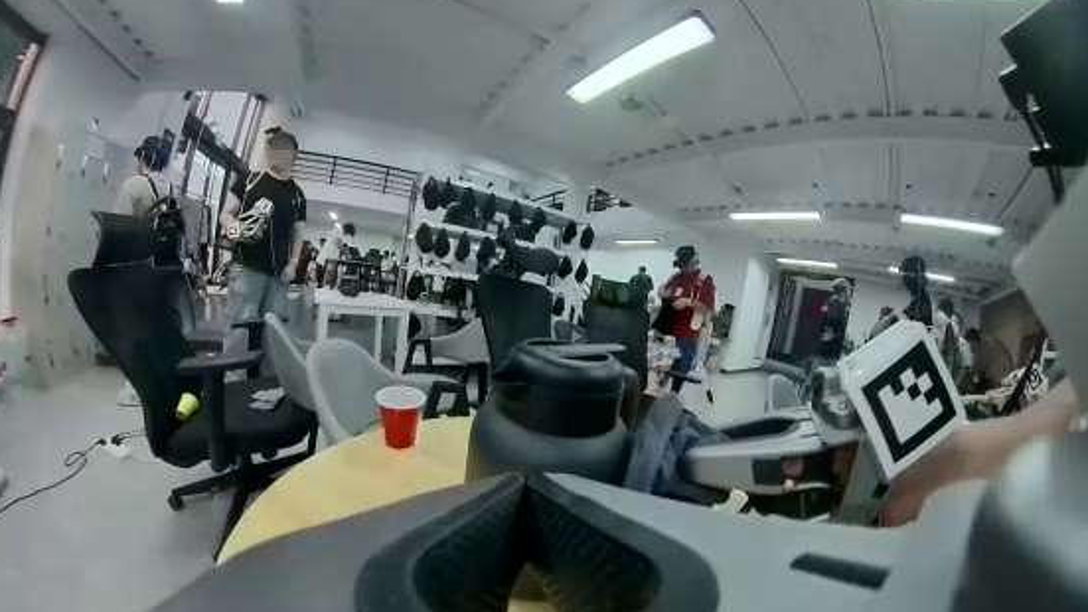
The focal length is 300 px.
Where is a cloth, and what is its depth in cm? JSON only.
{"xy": [670, 431], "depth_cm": 21.7}
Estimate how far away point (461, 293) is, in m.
2.85
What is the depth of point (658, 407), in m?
0.23
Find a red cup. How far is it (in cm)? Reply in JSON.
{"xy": [405, 417], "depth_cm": 40.1}
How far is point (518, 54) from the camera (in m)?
1.95
